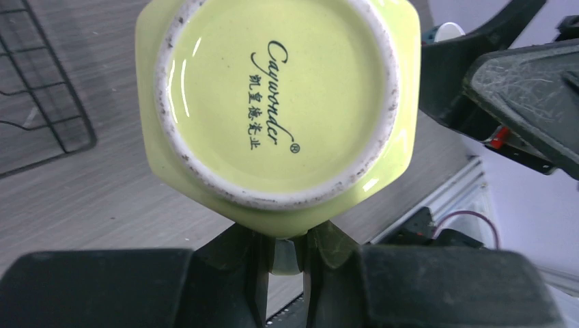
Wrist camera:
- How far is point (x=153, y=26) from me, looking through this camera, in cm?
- Estimated at 8 centimeters.
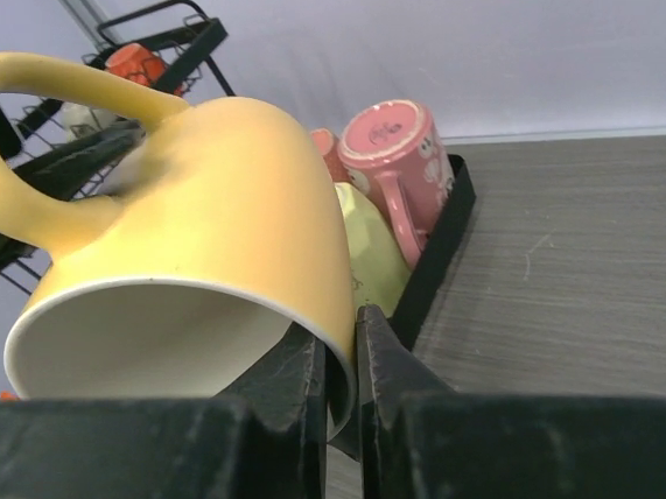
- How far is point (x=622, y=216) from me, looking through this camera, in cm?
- Estimated at 44 centimeters.
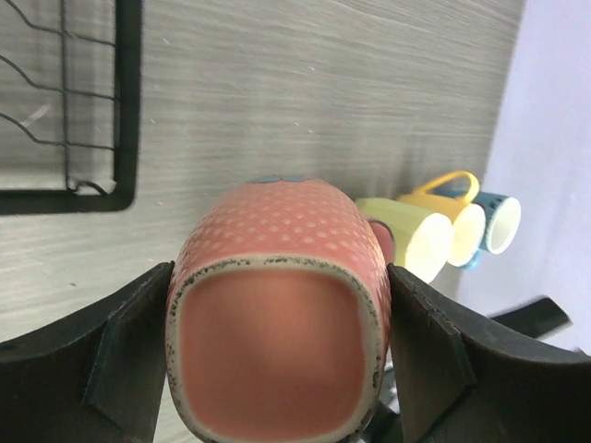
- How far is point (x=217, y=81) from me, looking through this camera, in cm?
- Estimated at 35 centimeters.
